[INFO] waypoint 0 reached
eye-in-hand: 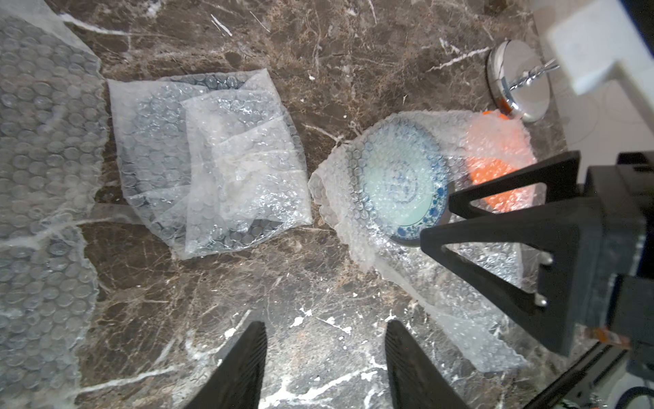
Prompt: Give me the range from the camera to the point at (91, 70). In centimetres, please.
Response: About 19.2 cm

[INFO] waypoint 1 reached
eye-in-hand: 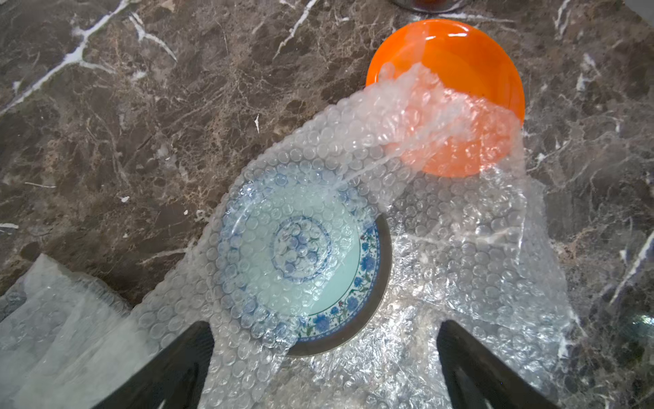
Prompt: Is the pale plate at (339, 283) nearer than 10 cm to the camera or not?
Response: No

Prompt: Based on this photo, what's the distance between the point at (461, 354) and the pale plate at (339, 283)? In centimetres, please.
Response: About 12.8 cm

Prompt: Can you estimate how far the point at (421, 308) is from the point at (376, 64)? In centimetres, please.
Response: About 21.6 cm

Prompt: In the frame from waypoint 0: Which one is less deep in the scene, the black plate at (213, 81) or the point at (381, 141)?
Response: The black plate at (213, 81)

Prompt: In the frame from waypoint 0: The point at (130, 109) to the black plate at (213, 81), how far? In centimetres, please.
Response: About 6.7 cm

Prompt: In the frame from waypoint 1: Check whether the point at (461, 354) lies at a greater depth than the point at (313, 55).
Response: No

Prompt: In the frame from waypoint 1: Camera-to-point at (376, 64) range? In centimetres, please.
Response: About 21.8 cm

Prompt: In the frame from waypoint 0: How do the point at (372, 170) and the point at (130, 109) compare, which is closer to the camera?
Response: The point at (130, 109)

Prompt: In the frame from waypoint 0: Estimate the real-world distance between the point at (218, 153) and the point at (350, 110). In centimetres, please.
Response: About 16.6 cm

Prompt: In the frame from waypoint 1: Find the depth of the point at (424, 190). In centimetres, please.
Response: About 22.0 cm

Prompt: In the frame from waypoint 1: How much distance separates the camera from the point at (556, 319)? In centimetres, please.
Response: About 20.6 cm

